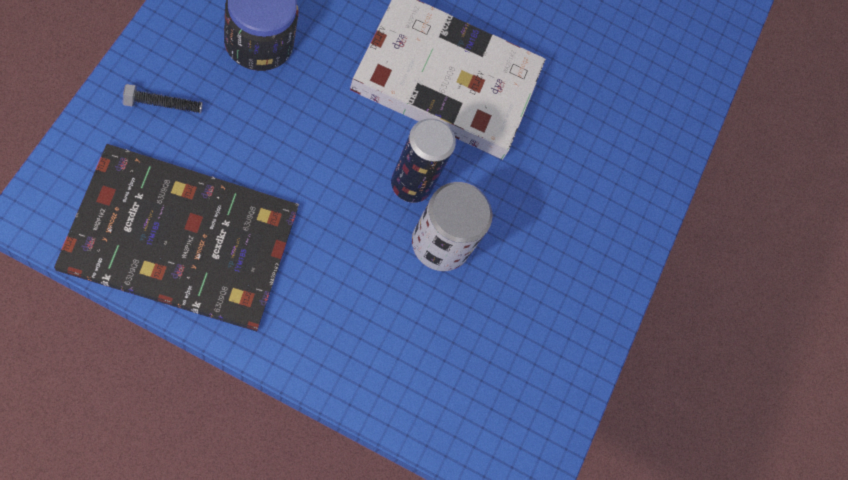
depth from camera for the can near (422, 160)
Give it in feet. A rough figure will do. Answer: 4 feet
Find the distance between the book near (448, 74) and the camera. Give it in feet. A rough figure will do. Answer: 4 feet
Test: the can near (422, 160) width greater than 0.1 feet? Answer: Yes
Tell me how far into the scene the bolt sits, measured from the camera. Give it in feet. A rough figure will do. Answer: 4 feet
